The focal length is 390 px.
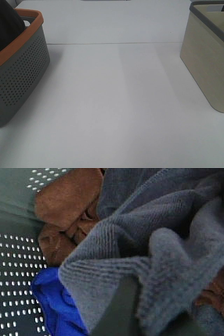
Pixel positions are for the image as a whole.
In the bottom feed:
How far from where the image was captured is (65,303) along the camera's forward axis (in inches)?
17.49

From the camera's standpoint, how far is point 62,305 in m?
0.443

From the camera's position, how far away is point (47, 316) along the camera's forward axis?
450 millimetres

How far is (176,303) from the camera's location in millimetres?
98

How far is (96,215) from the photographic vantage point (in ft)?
1.462

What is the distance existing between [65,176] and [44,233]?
76mm

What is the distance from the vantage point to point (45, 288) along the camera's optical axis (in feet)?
1.463

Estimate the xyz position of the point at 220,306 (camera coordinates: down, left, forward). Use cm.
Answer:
(5.9, -11.7, 42.1)

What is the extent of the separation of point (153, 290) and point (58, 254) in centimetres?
35.9

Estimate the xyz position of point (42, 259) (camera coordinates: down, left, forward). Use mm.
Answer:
(9, 84, 484)

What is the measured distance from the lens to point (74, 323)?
45.7 cm

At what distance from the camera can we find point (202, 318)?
433mm

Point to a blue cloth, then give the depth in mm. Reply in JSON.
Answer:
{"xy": [56, 305], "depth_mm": 442}

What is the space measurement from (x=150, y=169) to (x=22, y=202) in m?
0.159

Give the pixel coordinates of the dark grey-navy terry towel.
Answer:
(159, 221)

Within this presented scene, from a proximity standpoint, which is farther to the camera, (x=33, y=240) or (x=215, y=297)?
(x=33, y=240)

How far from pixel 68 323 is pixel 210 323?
0.157 m
